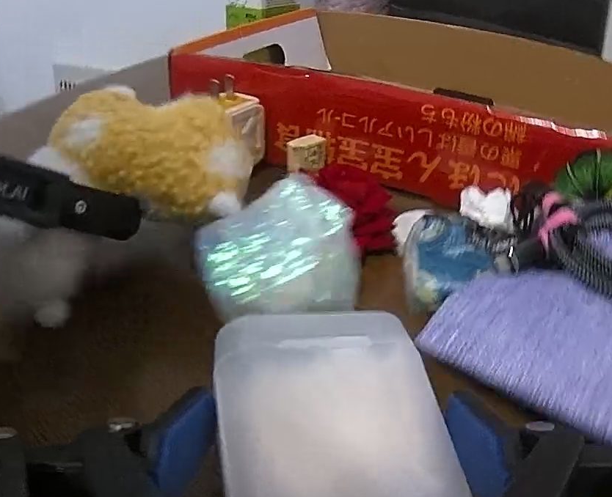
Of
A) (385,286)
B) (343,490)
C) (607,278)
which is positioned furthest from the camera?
(385,286)

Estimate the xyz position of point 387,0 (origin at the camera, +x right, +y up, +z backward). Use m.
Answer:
(0.104, 0.331, -0.668)

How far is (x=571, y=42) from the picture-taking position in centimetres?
52.3

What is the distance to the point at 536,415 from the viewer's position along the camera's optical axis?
0.625 ft

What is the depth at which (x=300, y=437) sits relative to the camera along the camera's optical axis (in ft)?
0.406

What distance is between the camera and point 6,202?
15.0 cm

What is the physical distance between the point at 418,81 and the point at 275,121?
0.755ft

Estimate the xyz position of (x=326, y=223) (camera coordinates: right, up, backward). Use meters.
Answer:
(0.007, 0.009, -0.202)

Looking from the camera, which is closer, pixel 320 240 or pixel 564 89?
pixel 320 240

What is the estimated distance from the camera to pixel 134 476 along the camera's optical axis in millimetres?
75

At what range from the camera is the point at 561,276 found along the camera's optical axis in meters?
0.216

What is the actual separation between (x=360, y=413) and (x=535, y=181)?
0.645ft

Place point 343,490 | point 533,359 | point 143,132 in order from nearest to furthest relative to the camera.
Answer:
1. point 343,490
2. point 533,359
3. point 143,132

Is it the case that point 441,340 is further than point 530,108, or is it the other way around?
point 530,108

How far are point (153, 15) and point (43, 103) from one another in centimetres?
61.1

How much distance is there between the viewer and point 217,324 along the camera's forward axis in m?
0.237

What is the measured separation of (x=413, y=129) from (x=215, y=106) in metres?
0.123

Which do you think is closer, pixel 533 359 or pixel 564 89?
pixel 533 359

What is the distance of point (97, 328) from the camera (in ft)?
0.762

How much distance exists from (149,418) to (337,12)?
45.5 centimetres

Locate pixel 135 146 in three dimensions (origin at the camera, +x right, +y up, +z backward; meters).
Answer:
(-0.073, 0.044, -0.223)

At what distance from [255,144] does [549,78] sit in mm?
293

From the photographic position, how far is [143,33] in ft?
3.477
